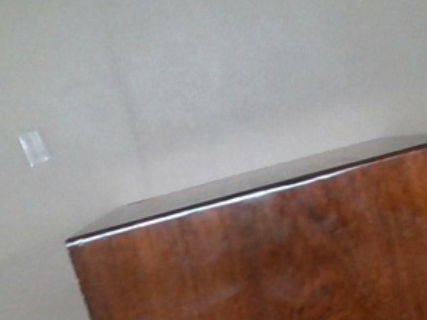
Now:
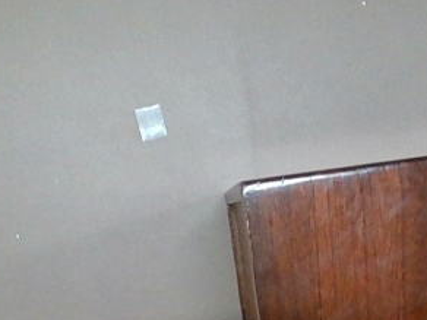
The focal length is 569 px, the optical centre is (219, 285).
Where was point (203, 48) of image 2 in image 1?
[75, 65]
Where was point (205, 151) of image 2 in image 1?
[93, 168]
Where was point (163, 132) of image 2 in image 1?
[48, 155]
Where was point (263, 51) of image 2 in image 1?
[136, 59]
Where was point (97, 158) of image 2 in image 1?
out of view
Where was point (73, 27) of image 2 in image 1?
out of view
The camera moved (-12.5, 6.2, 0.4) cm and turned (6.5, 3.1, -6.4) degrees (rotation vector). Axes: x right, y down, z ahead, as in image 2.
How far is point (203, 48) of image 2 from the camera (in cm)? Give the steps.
In image 1: (75, 65)
Lens distortion: small
Corrected for the turn = (75, 65) rotated by (-6.5, -3.1, 6.4) degrees = (69, 118)
Disparity in x = 69 - 203 = -134 px
Pixels from centre = 69 - 219 = -150 px
Depth = (focal length * move right - pixels from centre * move ahead) / disparity = (569 * (-12.5) - (-150) * 0.4) / (-134) = (-7112.5 - (-60)) / (-134) = -7052.5 / (-134) = 52.6 cm
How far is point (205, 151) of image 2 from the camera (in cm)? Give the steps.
In image 1: (93, 168)
Lens distortion: small
Corrected for the turn = (93, 168) rotated by (-6.5, -3.1, 6.4) degrees = (73, 218)
Disparity in x = 73 - 205 = -132 px
Pixels from centre = 73 - 219 = -146 px
Depth = (focal length * move right - pixels from centre * move ahead) / disparity = (569 * (-12.5) - (-146) * 0.4) / (-132) = (-7112.5 - (-58.4)) / (-132) = -7054.1 / (-132) = 53.4 cm
